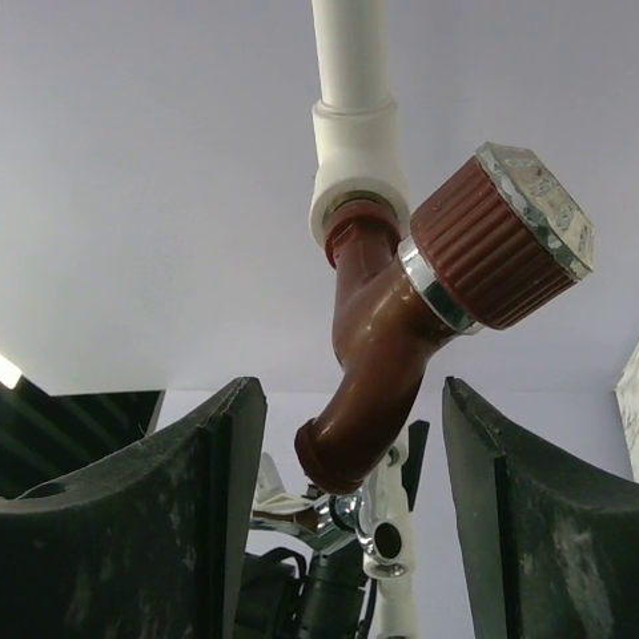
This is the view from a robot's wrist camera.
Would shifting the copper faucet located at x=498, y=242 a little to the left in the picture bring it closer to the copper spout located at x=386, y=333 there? yes
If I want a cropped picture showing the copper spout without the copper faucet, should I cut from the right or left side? right
